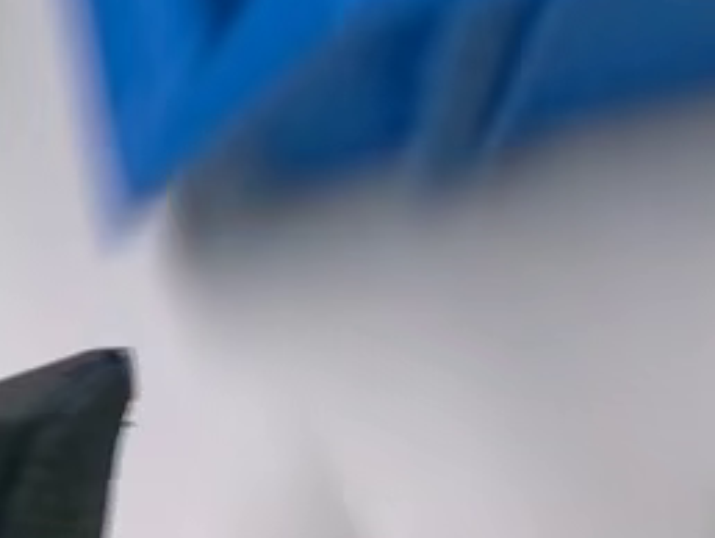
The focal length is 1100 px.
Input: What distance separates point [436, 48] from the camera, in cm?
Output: Point [436, 48] lies at roughly 16.4 centimetres from the camera.
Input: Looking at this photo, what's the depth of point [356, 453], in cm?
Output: Relative to the camera, point [356, 453] sits at a depth of 18.4 centimetres.
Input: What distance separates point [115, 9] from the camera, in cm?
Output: The estimated depth of point [115, 9] from the camera is 18.0 centimetres.
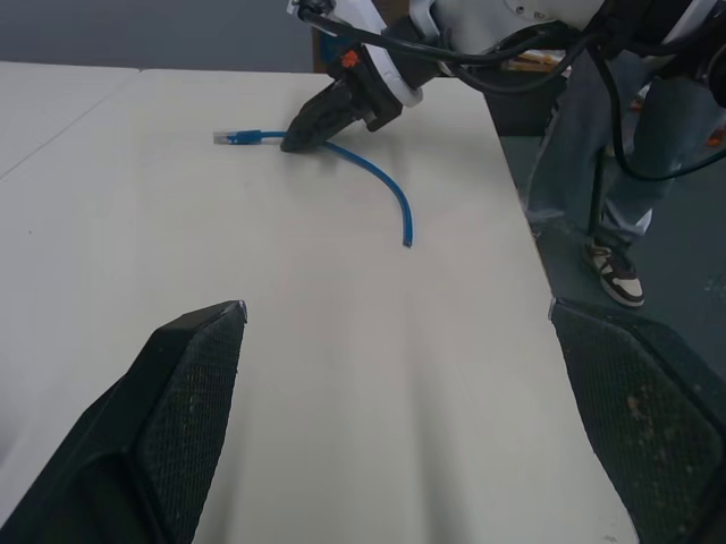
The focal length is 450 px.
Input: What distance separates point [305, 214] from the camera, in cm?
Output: Point [305, 214] lies at roughly 31.0 centimetres from the camera.
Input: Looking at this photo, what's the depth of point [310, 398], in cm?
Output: Relative to the camera, point [310, 398] sits at a depth of 20.2 centimetres.
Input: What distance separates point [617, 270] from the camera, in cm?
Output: The estimated depth of point [617, 270] from the camera is 112.6 centimetres.
